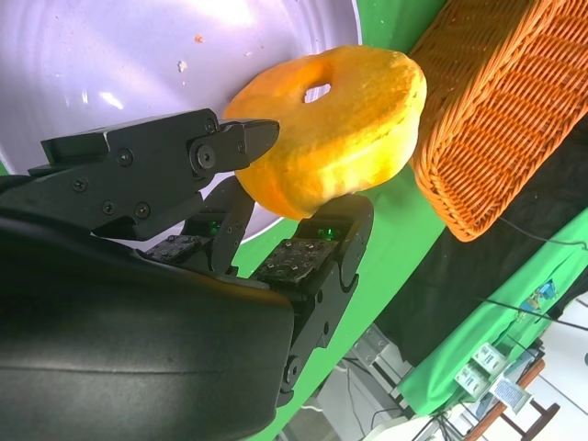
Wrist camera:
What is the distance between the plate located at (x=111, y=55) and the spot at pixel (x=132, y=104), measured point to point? 2.4 centimeters
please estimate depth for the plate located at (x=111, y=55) 16.3 centimeters
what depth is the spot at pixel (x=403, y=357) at 76.6 centimeters
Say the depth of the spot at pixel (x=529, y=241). 70.1 centimeters
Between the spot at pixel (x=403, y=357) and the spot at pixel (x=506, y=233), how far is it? 33.7 centimeters
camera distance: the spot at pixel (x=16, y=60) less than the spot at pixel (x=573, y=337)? yes
